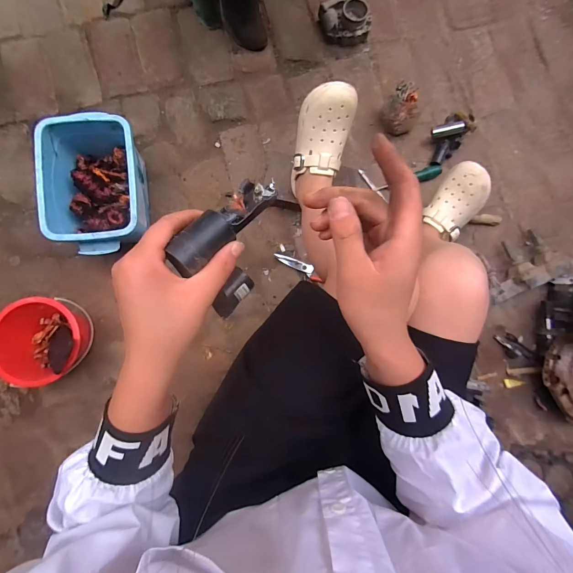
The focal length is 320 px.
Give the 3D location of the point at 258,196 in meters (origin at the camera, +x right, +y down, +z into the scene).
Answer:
(-0.025, -0.080, 0.287)

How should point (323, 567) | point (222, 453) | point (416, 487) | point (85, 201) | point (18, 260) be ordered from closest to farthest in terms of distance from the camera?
point (323, 567) → point (416, 487) → point (222, 453) → point (85, 201) → point (18, 260)

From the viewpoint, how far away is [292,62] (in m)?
0.877

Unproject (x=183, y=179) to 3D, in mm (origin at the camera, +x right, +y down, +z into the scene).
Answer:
(-273, -282, 848)

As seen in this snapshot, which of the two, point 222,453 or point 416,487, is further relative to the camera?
point 222,453

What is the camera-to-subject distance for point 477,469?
0.947 ft

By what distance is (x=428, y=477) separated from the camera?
0.273 meters

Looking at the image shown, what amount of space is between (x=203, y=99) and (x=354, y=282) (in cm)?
84.5

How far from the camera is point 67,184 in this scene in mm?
736

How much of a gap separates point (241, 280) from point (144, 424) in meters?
0.158

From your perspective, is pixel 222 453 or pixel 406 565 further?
pixel 222 453

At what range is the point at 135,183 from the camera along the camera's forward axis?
69.3 centimetres

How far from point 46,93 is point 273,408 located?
989 millimetres

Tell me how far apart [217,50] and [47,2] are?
472 millimetres

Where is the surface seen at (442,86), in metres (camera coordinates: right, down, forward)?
(0.423, -0.545, 0.873)

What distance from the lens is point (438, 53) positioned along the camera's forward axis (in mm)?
874

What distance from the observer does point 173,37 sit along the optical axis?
865 mm

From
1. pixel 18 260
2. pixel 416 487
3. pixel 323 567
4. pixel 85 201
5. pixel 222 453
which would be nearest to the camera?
pixel 323 567

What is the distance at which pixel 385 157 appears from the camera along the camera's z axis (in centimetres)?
23.5

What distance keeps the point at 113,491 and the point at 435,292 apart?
374 mm

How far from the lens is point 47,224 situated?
2.201ft

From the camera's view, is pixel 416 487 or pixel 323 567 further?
pixel 416 487

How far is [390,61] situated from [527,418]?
1.001 m
